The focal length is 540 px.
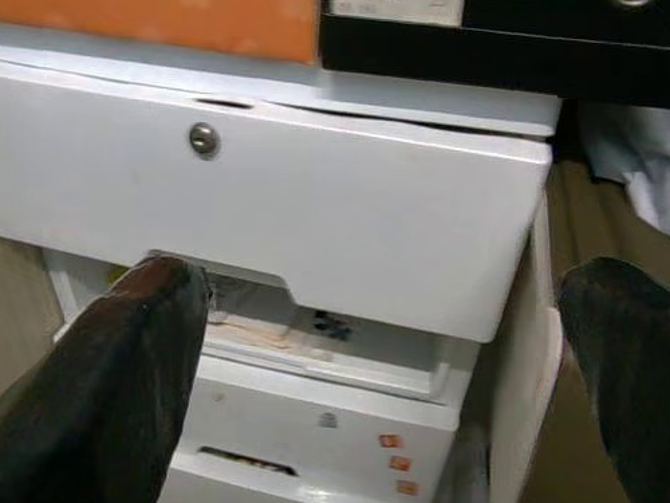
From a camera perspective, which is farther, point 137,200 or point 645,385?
point 137,200

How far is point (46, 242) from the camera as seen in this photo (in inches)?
17.47

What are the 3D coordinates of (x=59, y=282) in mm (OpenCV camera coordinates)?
(-267, 30, 532)

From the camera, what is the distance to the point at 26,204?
0.425m

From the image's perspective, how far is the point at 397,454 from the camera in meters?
0.530

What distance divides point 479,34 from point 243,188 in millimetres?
175

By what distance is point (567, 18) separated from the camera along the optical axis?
275 mm

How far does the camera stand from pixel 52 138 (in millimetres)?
382

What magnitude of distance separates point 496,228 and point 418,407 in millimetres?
234

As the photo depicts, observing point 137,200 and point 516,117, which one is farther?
point 137,200

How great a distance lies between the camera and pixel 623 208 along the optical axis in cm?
34.5

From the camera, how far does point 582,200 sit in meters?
0.346

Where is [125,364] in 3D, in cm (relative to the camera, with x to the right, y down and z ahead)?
(-2.5, 1.3, 6.5)

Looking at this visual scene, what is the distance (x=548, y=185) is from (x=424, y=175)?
0.092 m

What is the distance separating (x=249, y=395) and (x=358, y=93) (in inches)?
12.30

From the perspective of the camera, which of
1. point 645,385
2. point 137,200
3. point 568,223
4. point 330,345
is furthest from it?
point 330,345

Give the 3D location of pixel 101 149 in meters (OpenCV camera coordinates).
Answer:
(-0.161, -0.070, 0.377)

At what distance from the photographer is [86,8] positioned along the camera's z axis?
0.334m

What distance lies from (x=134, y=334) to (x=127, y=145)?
0.332 meters

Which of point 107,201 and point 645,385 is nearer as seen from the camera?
point 645,385

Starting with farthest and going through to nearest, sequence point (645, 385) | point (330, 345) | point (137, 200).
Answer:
point (330, 345)
point (137, 200)
point (645, 385)

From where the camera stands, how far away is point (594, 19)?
0.894 feet

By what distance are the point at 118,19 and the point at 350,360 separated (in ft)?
1.121
